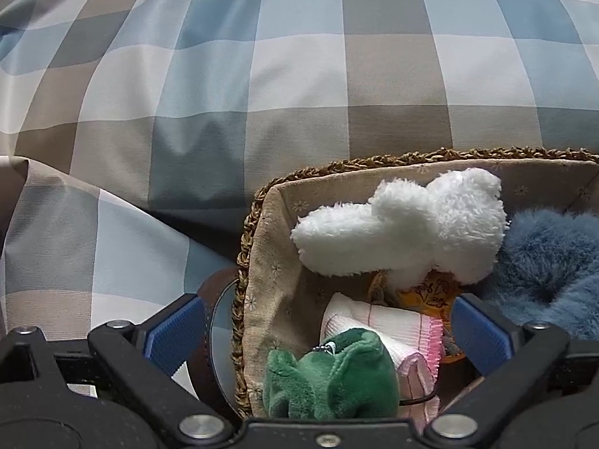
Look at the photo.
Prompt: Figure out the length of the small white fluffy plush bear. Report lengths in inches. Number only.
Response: 4.3

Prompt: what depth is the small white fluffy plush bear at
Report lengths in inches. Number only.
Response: 8.2

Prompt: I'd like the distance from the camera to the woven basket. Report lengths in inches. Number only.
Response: 8.9

